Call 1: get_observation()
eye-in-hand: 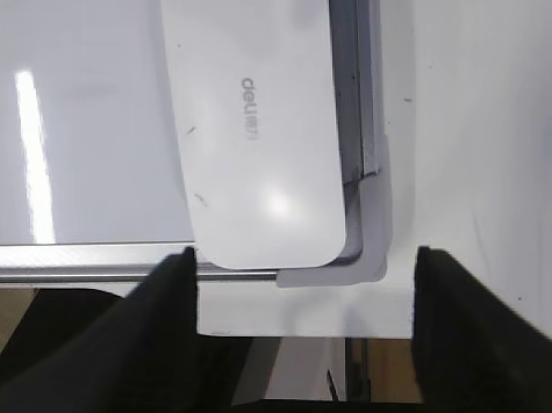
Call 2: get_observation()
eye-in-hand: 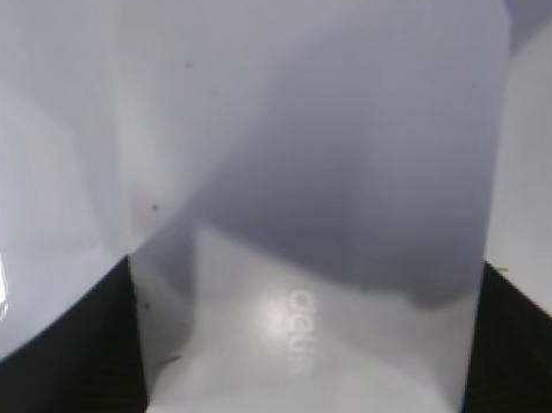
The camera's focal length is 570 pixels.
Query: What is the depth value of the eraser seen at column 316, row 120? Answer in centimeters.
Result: 9.4 centimetres
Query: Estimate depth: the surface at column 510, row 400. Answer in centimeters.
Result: 8.8 centimetres
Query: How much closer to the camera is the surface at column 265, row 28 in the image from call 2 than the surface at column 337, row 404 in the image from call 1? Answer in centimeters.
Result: 22.2 centimetres
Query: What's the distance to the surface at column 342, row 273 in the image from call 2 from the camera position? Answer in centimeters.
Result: 10.0 centimetres
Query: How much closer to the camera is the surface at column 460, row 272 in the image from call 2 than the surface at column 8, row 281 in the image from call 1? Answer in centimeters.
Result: 18.0 centimetres
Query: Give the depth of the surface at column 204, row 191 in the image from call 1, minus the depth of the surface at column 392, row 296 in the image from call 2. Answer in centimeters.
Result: 12.0 centimetres
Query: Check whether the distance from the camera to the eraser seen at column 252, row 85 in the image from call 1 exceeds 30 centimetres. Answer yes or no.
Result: No
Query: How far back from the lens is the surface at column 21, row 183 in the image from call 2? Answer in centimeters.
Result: 17.3 centimetres
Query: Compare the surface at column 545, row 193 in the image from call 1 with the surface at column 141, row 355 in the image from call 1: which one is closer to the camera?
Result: The surface at column 141, row 355 in the image from call 1
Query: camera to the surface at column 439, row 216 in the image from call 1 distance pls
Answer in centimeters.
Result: 25.1 centimetres
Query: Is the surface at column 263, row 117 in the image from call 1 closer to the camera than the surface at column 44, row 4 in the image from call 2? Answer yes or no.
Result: No
